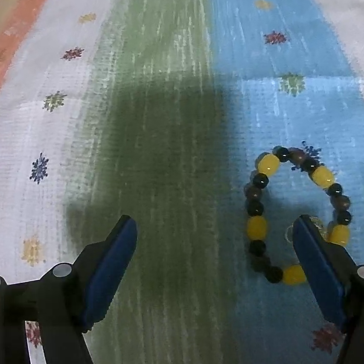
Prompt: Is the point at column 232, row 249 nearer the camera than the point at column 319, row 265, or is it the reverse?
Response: the point at column 319, row 265

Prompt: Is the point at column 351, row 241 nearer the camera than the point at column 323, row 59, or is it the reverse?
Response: the point at column 351, row 241

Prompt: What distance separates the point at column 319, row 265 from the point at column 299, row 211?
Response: 6.9 cm

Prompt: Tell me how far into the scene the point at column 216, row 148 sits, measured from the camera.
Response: 16.6 cm

